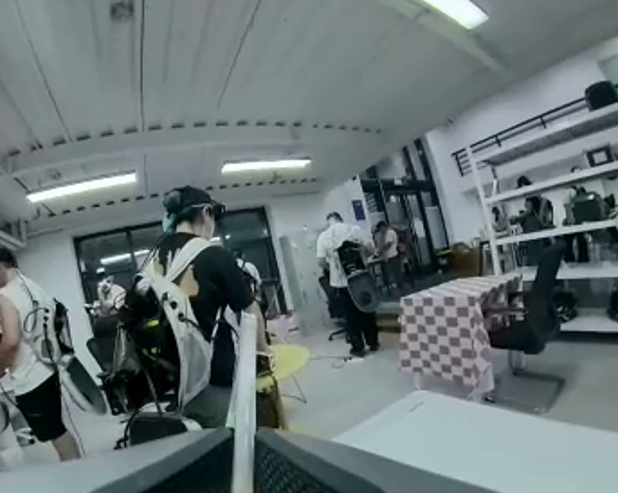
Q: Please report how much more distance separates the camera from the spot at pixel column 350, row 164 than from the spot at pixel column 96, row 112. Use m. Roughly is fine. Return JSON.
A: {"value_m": 3.1}
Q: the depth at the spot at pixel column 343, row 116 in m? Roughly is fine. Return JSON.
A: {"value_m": 3.5}
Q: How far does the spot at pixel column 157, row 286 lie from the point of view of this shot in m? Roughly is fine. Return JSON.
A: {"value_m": 0.7}
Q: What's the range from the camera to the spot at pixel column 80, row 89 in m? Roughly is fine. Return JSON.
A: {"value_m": 1.6}
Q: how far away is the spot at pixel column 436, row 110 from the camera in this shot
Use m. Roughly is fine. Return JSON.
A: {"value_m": 3.6}
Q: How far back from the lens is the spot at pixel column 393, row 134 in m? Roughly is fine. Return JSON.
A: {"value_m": 4.2}
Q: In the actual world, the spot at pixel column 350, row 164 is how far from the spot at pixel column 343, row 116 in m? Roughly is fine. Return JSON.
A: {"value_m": 1.5}
